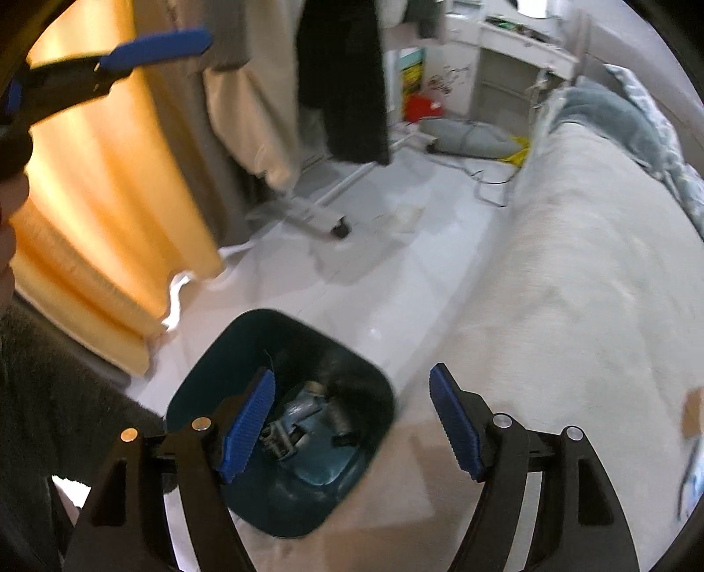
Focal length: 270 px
**Of the two, pixel (x=152, y=125) and pixel (x=361, y=494), which one is farther back? Tell me briefly.**
pixel (x=152, y=125)

**Give me the direct distance from pixel (x=578, y=335) to the bin near (x=281, y=422). Give it in cm. Tell me briefly. Answer "unknown" if you can't see it.**
Looks like 50.4 cm.

